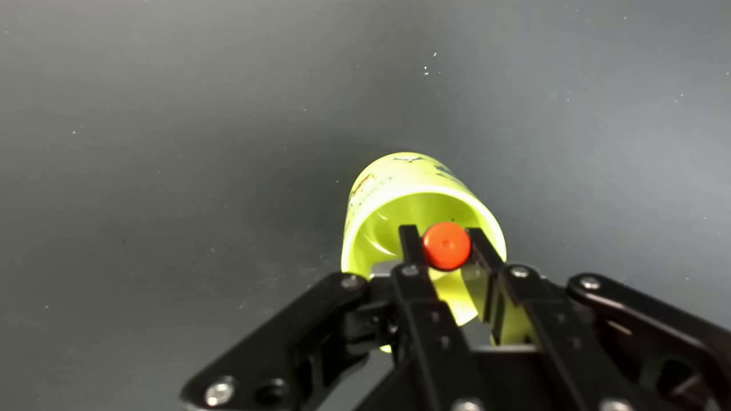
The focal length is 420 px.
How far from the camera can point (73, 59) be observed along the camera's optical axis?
274mm

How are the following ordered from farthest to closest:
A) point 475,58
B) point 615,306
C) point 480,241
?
point 475,58 > point 480,241 > point 615,306

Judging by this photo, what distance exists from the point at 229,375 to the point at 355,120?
8.93 inches

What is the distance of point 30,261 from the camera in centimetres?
32.2

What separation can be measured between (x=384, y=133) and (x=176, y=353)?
0.254 metres

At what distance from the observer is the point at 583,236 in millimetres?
325

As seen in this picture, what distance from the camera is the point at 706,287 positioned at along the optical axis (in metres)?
0.343

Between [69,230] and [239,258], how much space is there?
0.126m

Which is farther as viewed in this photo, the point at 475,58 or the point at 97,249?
the point at 97,249

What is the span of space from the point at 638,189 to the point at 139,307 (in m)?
0.398

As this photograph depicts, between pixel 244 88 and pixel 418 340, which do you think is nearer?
pixel 418 340

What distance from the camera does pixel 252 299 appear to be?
13.32 inches

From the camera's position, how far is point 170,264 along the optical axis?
0.325 metres

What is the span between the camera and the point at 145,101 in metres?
0.284

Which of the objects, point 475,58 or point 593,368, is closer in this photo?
point 593,368

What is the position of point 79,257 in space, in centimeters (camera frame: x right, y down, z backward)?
(-22.1, 3.7, -32.2)

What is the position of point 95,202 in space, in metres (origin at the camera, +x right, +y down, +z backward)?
(-0.200, -0.004, -0.307)

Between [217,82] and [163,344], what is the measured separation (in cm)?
22.2

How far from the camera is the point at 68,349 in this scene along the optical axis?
0.351m

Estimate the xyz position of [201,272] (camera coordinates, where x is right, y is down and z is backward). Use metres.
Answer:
(-0.130, 0.050, -0.328)

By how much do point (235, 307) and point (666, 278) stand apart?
35.0 centimetres

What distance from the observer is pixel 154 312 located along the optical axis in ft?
1.116

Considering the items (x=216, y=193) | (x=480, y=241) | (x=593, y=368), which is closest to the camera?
(x=593, y=368)
